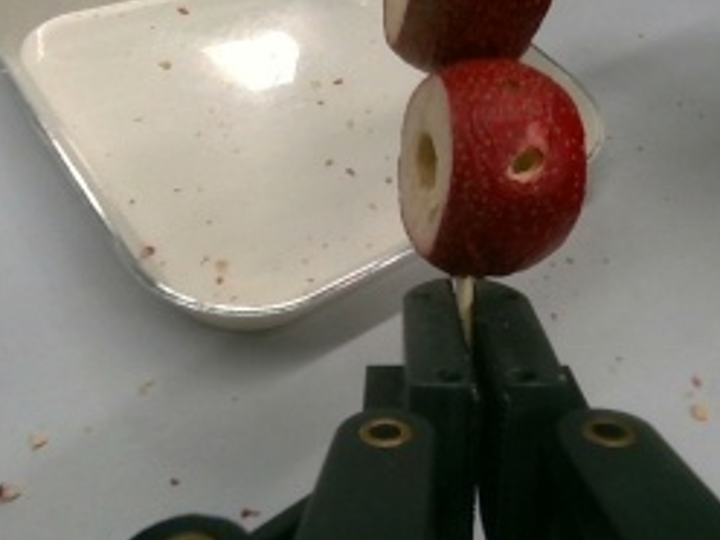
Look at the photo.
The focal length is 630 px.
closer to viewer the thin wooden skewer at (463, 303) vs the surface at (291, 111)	thin wooden skewer at (463, 303)
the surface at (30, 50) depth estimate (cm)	19.6
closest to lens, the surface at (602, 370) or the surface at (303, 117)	surface at (602, 370)
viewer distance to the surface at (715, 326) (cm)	17.5
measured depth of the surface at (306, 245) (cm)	16.6
